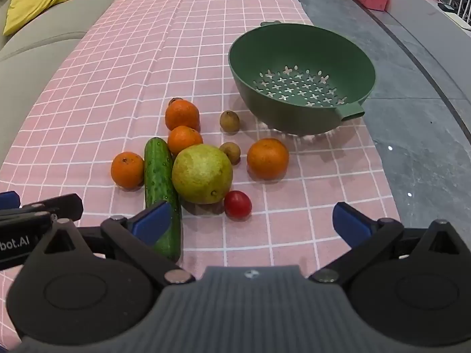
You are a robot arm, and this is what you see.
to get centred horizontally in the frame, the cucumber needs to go right.
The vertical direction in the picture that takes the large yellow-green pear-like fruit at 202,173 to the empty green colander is up.
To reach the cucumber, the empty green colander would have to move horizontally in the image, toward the left.
